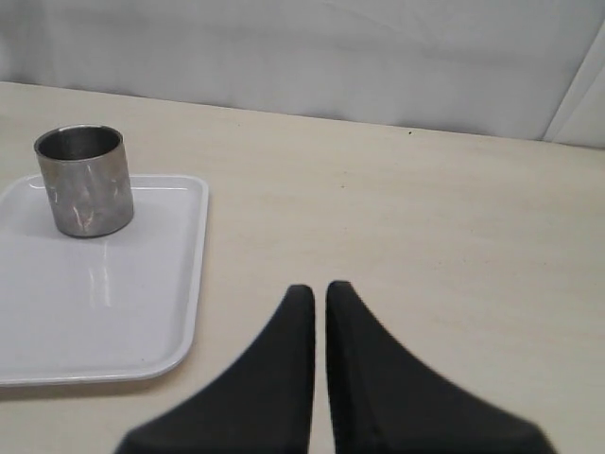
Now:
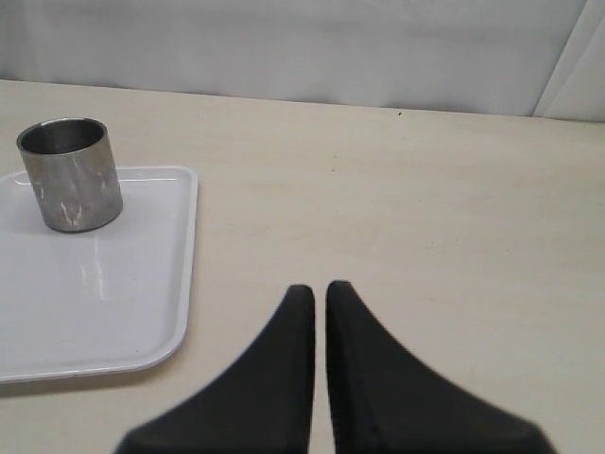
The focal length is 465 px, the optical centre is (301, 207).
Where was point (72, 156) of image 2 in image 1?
[87, 163]
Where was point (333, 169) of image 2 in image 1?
[342, 185]
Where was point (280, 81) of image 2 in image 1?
[293, 96]
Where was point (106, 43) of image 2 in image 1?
[124, 52]
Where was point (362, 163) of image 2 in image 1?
[372, 180]
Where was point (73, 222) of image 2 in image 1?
[84, 227]
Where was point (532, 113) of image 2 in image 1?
[542, 138]
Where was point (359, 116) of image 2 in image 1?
[370, 134]
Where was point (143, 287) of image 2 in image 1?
[151, 295]
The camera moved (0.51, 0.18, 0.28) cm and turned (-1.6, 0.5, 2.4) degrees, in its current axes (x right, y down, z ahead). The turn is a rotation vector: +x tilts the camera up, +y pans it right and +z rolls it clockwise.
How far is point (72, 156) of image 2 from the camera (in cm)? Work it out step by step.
Same point in image 1: (87, 163)
Lens distortion: small
With the camera's turn undone = (87, 163) rotated by (1.6, -0.5, -2.4) degrees = (80, 159)
Parallax in x = 80 - 72 = 8 px, too small to triangulate
Depth by eye ≈ 38.6 cm
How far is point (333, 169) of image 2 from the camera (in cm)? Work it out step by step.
Same point in image 1: (342, 185)
Lens distortion: small
With the camera's turn undone = (342, 185) rotated by (1.6, -0.5, -2.4) degrees = (337, 170)
Parallax in x = 337 - 333 = 4 px, too small to triangulate
Depth by eye ≈ 55.3 cm
